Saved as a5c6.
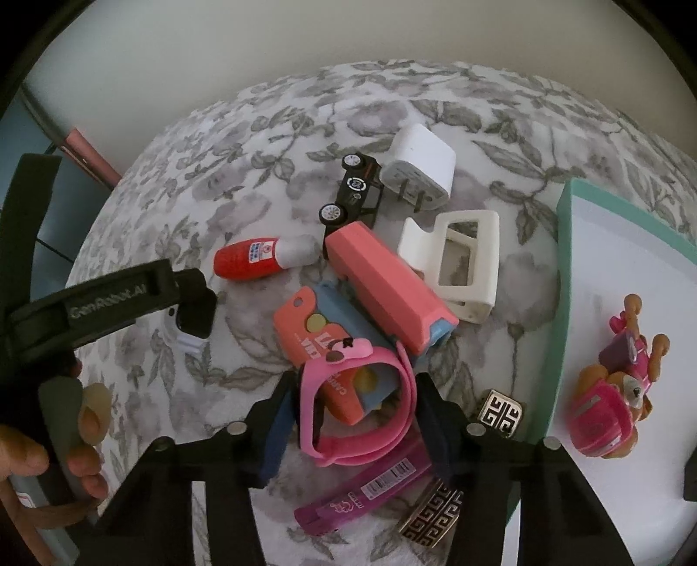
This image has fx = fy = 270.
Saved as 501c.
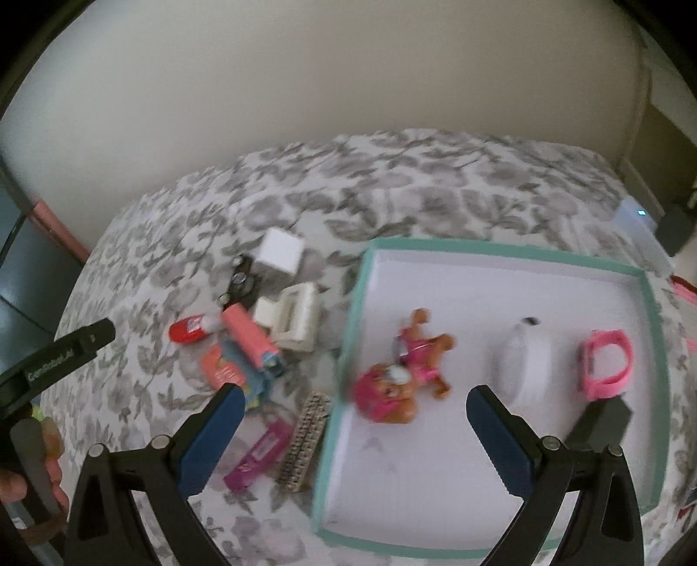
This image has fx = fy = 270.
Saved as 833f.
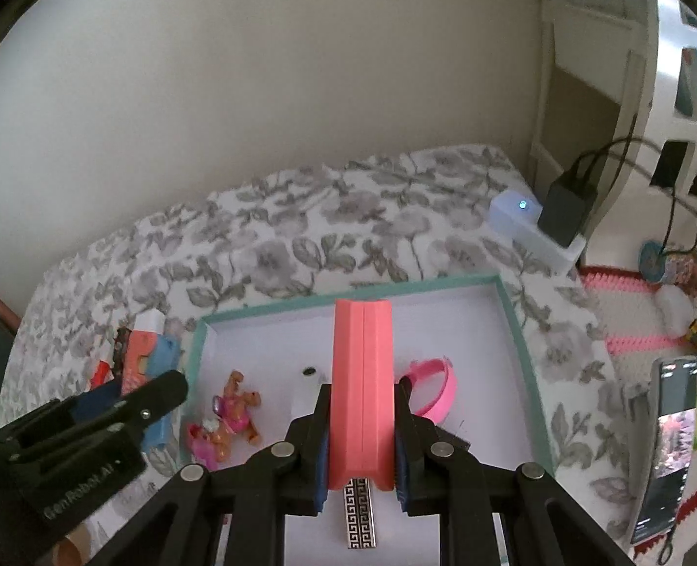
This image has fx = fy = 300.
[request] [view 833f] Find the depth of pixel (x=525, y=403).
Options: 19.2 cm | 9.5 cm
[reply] 19.2 cm
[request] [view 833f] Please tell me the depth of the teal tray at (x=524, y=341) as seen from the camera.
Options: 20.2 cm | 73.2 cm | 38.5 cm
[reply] 20.2 cm
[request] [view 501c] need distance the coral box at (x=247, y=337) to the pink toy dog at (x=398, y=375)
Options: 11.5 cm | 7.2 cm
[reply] 11.5 cm
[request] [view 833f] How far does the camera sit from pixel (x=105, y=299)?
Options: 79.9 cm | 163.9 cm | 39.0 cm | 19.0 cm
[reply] 39.0 cm
